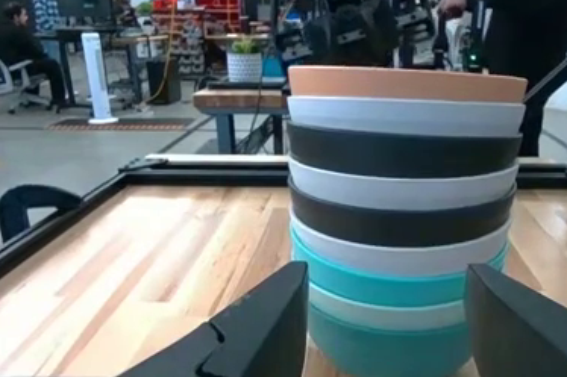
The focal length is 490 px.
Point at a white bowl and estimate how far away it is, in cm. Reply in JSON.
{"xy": [393, 115], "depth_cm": 24.2}
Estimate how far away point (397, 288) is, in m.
0.27
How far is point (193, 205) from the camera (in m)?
0.69
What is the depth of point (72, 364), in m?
0.37
